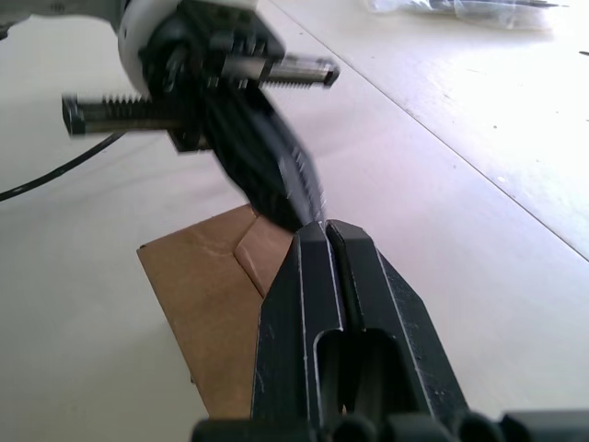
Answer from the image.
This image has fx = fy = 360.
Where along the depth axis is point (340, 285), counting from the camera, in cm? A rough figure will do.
around 7cm
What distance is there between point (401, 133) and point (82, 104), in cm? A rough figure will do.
around 27cm
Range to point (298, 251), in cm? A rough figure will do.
around 8cm
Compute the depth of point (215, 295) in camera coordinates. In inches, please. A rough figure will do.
around 6in
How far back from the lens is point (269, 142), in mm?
around 130mm
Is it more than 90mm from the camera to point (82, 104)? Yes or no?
yes
